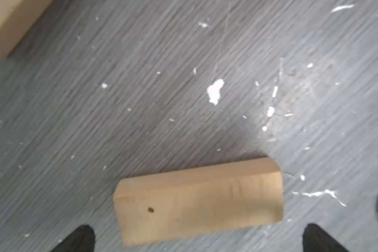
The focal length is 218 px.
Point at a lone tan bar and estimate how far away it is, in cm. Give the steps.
Position in the image: (199, 201)
Edges: (115, 214), (283, 187)
Apparent span = sqrt((283 - 115)^2 + (214 - 187)^2) = 170 px
Actual span ≈ 7.5 cm
Depth = focal length * actual span / apparent span = 218 * 7.5 / 170 = 9.6 cm
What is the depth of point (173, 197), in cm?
9.6
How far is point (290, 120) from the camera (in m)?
0.106
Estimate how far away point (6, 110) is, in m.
0.096
